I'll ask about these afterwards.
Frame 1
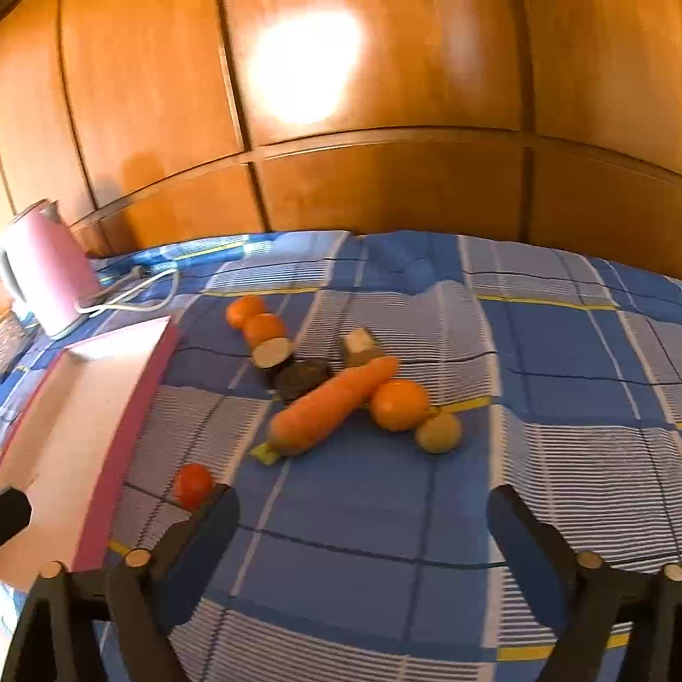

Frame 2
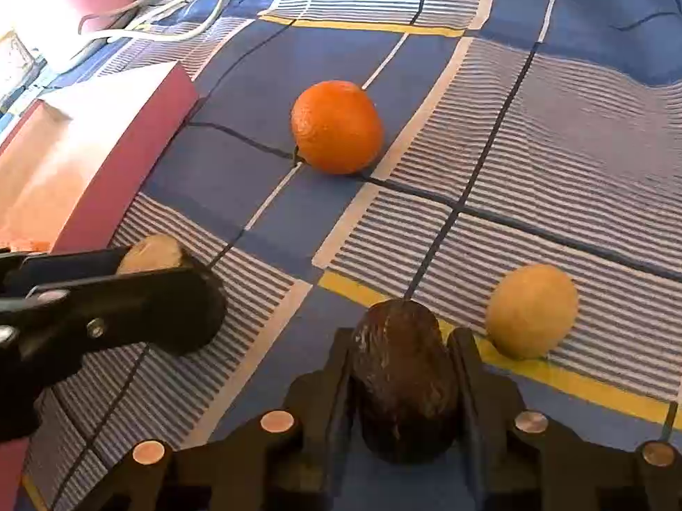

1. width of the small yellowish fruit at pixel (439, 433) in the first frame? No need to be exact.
About 3 cm.
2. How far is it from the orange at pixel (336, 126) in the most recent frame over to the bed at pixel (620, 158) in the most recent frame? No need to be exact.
The distance is about 12 cm.
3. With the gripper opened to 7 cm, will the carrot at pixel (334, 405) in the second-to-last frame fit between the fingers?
Yes.
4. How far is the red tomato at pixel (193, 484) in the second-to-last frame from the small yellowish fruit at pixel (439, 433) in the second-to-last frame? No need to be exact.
Straight line: 16 cm.
